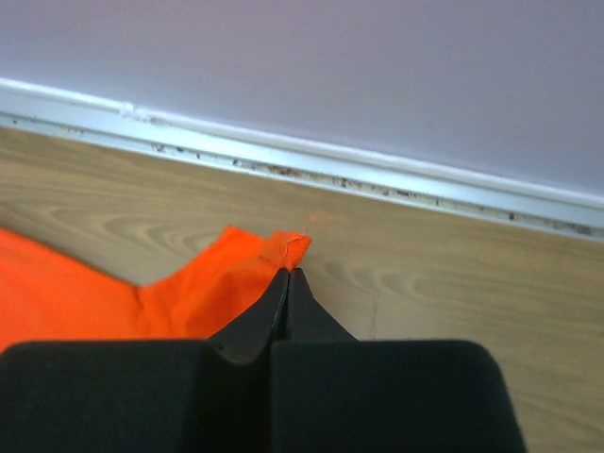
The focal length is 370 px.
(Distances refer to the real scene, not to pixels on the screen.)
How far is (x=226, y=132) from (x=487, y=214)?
22.3cm

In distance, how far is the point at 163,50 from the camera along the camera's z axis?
259 mm

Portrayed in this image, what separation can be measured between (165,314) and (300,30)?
0.678 feet

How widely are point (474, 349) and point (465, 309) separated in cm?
25.2

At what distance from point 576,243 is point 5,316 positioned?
0.42m

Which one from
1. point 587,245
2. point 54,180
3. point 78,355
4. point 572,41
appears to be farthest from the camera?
point 54,180

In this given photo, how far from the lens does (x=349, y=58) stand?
8.93 inches

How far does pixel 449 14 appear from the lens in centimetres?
18.4

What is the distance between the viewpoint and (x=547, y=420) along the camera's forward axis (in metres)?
0.24

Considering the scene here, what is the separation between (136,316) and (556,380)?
11.45 inches

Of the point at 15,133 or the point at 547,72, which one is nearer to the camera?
the point at 547,72

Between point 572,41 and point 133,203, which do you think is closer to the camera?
point 572,41

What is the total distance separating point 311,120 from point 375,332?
0.548 feet

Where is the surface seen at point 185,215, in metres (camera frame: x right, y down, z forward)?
(-0.092, -0.011, 0.288)

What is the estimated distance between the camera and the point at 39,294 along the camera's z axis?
268 mm

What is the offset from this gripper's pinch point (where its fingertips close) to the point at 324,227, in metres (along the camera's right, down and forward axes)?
(0.020, -0.020, 0.133)

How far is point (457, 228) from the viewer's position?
27.9 centimetres

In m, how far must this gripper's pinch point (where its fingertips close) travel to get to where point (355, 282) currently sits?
0.13

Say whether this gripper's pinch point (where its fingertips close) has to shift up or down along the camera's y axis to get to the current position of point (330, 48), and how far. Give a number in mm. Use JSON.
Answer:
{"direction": "up", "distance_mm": 128}

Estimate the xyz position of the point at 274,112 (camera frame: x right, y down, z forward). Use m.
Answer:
(-0.024, -0.093, 0.296)

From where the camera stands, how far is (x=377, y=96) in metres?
0.25

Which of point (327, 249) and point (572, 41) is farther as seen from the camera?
point (327, 249)

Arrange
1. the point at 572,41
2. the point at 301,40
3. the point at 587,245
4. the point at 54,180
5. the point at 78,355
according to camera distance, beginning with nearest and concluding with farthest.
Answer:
1. the point at 78,355
2. the point at 572,41
3. the point at 301,40
4. the point at 587,245
5. the point at 54,180

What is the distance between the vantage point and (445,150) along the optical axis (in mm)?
287

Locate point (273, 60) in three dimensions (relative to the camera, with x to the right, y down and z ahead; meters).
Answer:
(-0.020, -0.111, 0.244)

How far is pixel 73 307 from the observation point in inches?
10.45

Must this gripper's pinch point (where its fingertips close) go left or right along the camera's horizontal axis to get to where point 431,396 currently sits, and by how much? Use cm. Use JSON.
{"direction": "right", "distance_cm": 1.6}
